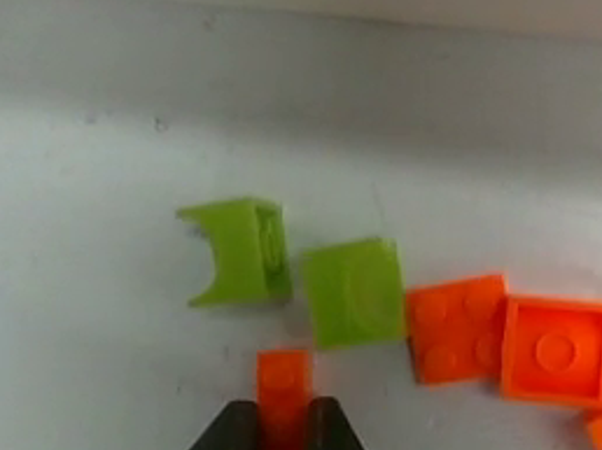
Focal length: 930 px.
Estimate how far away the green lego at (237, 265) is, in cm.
13.9
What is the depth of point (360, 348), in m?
0.15
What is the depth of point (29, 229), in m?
0.17
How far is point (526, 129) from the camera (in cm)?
14.5
